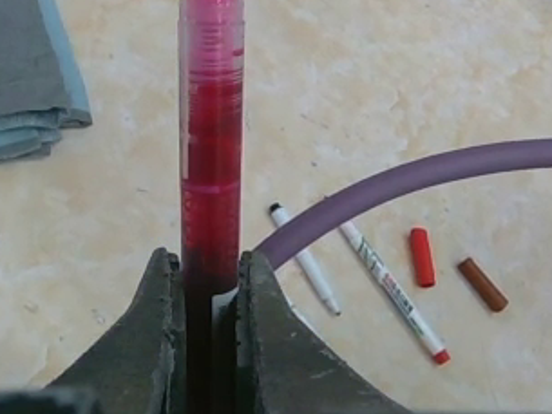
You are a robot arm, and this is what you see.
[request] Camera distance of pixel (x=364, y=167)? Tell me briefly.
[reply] Seen from the camera, pixel (x=364, y=167) lies at a depth of 0.536 metres.
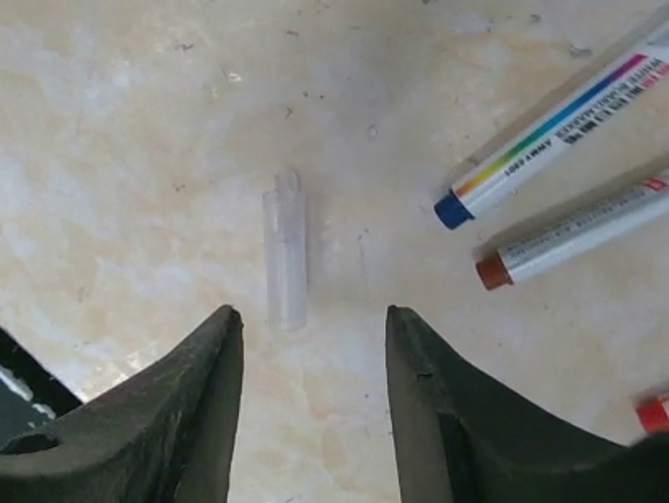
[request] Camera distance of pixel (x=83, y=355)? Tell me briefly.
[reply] Seen from the camera, pixel (x=83, y=355) lies at a depth of 0.209 metres.
